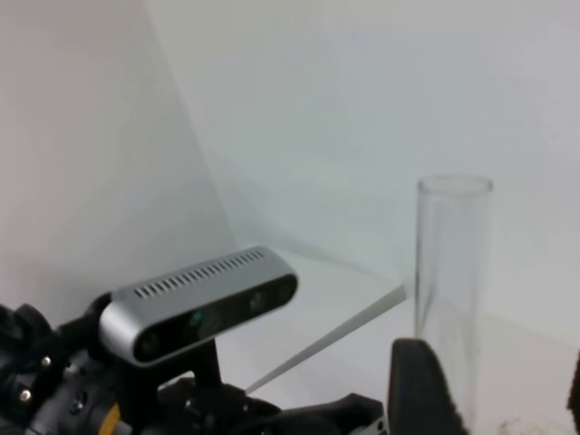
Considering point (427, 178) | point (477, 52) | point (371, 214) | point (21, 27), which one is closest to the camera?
point (477, 52)

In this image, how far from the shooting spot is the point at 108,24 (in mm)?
1365

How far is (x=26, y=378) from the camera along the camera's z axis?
28.1 centimetres

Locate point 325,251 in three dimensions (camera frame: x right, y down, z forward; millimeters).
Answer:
(96, 38, 1153)

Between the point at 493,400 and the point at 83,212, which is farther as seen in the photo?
the point at 83,212

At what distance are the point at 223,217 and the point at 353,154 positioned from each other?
2.551ft

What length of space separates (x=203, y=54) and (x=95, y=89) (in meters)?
0.319

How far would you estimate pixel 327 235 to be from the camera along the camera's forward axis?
111.8 cm

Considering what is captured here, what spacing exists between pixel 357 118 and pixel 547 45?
348mm

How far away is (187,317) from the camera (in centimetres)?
19.6

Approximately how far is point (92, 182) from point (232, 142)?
38.8 centimetres

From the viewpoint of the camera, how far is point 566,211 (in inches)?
24.00

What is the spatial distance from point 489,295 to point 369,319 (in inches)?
8.67

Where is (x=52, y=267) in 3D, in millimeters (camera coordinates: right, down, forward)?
(-588, 88, 1431)

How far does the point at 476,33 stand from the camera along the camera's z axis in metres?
0.607

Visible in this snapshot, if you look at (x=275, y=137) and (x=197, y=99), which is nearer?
(x=275, y=137)

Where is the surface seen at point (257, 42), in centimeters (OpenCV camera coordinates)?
(-4.1, -35.1, 101.7)

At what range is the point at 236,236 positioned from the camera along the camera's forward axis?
1608 millimetres

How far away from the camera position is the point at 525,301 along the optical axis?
730 mm

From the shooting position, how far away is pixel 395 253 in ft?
3.078

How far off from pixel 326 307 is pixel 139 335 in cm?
81.4

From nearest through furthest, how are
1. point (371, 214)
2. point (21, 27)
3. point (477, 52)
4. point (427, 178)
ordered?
1. point (477, 52)
2. point (427, 178)
3. point (371, 214)
4. point (21, 27)

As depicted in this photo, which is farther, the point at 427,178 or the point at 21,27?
the point at 21,27
